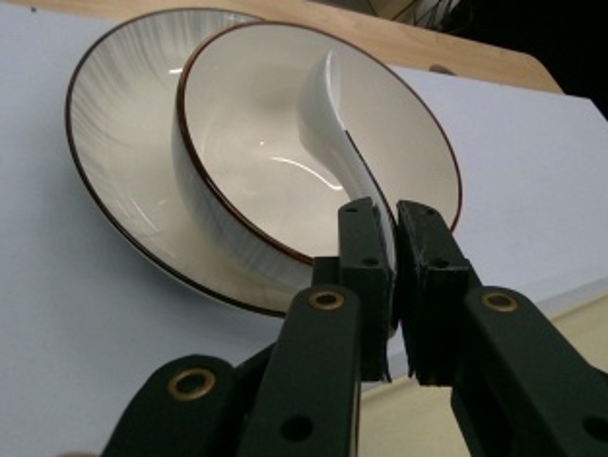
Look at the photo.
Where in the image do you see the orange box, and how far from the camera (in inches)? I can't answer that: there isn't an orange box in the photo.
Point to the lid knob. I'd need a view that shows the lid knob, and this one doesn't.
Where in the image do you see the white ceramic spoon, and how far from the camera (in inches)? (333, 117), 6 in
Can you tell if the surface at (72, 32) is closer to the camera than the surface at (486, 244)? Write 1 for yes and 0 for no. 1
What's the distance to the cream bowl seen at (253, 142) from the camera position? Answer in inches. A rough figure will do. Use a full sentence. Along the camera's viewing axis, the cream bowl seen at (253, 142) is 8 in out.
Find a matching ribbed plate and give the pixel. (115, 113)
